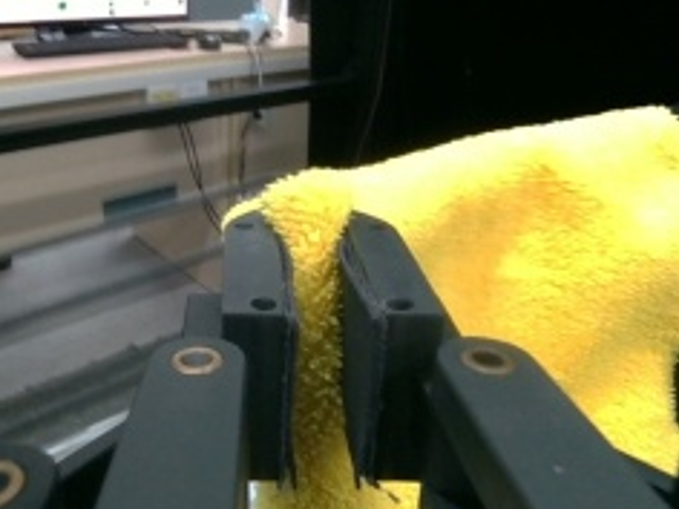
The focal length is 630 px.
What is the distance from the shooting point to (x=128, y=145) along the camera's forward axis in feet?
4.756

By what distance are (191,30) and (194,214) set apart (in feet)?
1.779

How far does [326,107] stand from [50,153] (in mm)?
656

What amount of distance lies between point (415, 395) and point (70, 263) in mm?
2091

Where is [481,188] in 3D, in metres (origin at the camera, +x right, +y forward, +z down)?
(0.031, 0.147, -0.015)

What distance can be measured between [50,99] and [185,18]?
0.647m

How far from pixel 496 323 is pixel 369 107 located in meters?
1.368

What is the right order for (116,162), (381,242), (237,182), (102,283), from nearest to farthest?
(381,242) → (116,162) → (237,182) → (102,283)

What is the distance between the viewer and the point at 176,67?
145.1 cm

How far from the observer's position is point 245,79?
1613 mm

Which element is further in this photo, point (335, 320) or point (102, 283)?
point (102, 283)

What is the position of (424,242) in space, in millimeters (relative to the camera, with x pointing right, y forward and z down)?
(16, 126, -2)

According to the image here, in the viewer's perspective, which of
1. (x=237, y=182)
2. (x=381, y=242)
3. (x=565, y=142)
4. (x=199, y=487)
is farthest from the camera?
(x=237, y=182)

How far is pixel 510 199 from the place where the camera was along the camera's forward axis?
155mm

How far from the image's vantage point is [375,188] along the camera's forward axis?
0.387ft

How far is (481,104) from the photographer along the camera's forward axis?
148.8cm

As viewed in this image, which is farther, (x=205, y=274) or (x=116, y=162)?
(x=205, y=274)

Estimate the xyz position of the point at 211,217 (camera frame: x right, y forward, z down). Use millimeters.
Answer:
(-365, 1734, -106)

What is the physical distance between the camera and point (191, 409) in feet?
0.197

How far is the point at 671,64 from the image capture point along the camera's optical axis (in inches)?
46.76

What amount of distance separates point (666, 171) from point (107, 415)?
4.647 ft

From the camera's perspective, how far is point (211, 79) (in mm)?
1528

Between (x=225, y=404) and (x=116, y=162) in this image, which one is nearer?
(x=225, y=404)
